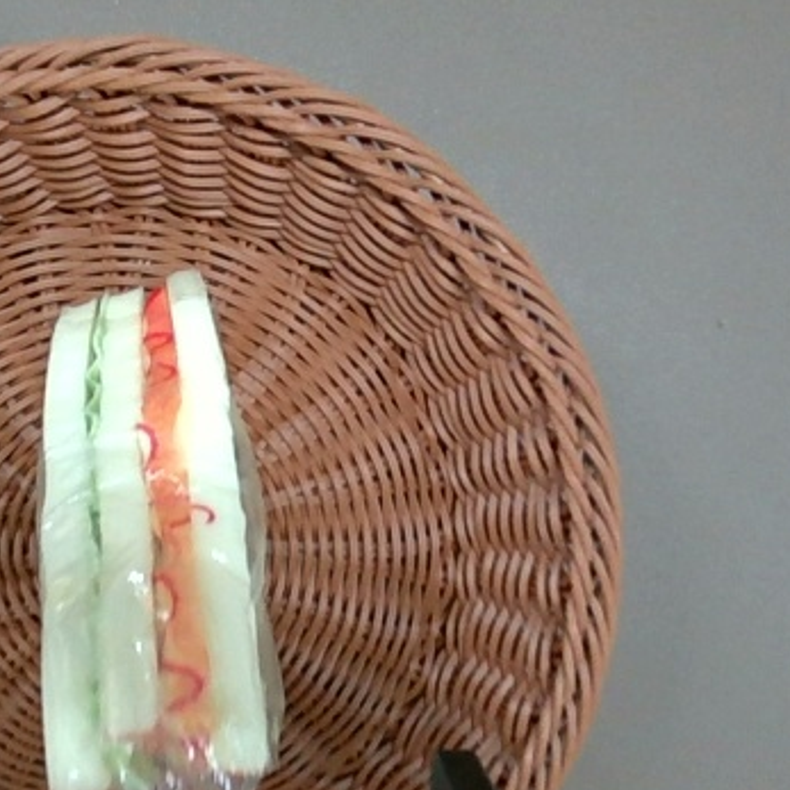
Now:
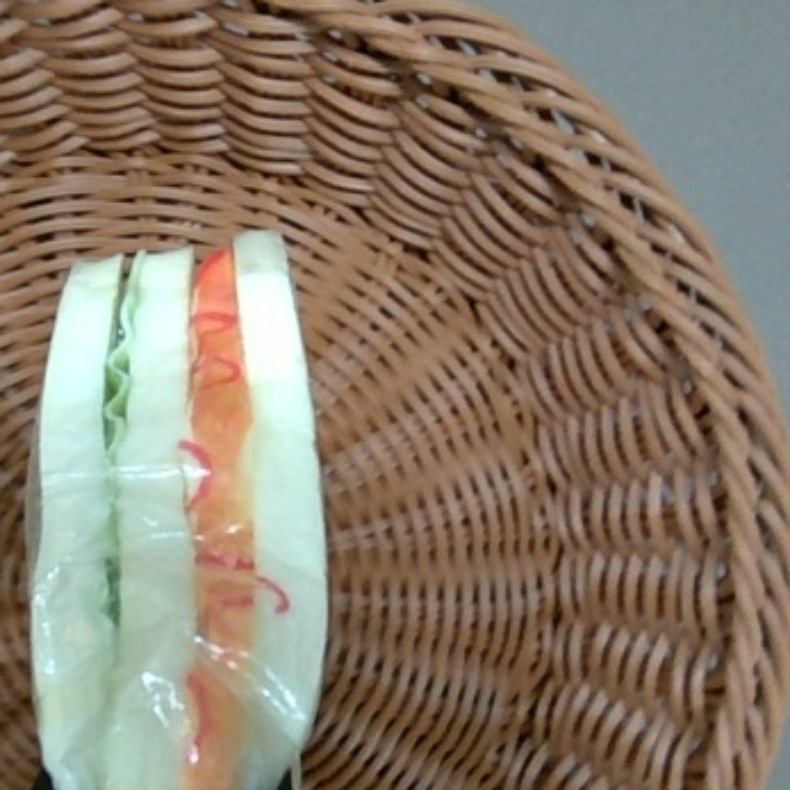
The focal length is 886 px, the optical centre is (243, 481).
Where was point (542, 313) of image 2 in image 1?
[417, 311]
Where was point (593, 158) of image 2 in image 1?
[436, 195]
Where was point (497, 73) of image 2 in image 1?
[360, 138]
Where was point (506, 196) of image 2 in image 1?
[377, 226]
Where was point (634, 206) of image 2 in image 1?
[469, 228]
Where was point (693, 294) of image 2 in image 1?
[519, 290]
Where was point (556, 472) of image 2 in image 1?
[445, 435]
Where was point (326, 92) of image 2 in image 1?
[236, 157]
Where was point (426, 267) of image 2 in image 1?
[329, 282]
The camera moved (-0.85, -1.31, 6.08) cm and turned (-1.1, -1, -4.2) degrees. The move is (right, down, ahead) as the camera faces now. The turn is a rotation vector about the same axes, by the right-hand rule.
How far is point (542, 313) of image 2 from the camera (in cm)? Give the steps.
Same point in image 1: (417, 311)
Lens distortion: small
With the camera's turn undone = (417, 311) rotated by (1.1, 1, 4.2) degrees = (447, 307)
Disparity in x = 447 − 542 = -95 px
Pixels from centre = 447 − 243 = 204 px
Depth = (focal length × move right − pixels from centre × move ahead) ÷ disparity = (886 × (-0.85) − 204 × 6.08) ÷ (-95) = (-753.1 − 1240.32) ÷ (-95) = -1993.42 ÷ (-95) = 21.0 cm
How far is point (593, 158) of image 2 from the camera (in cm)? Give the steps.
Same point in image 1: (436, 195)
Lens distortion: small
With the camera's turn undone = (436, 195) rotated by (1.1, 1, 4.2) degrees = (475, 191)
Disparity in x = 475 − 593 = -118 px
Pixels from centre = 475 − 243 = 232 px
Depth = (focal length × move right − pixels from centre × move ahead) ÷ disparity = (886 × (-0.85) − 232 × 6.08) ÷ (-118) = (-753.1 − 1410.56) ÷ (-118) = -2163.66 ÷ (-118) = 18.3 cm
